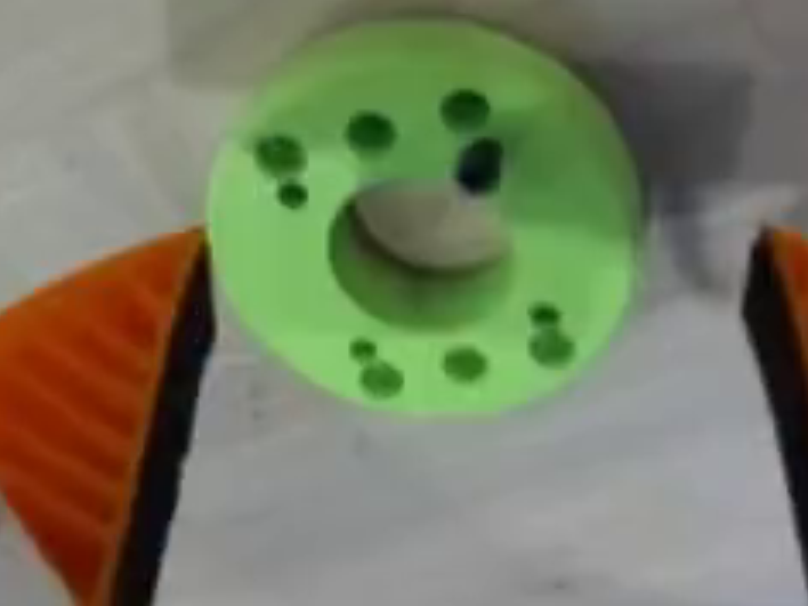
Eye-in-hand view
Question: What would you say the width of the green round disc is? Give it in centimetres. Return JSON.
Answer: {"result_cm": 8.7}

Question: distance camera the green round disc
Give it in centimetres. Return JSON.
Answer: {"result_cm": 26.2}

